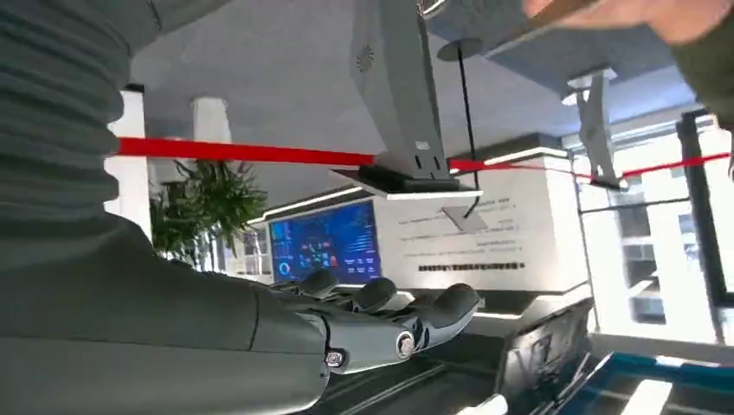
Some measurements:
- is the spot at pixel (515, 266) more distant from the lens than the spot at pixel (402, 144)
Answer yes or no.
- Yes
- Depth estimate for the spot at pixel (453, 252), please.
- 5.50 metres
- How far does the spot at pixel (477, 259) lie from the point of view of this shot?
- 5.26 metres
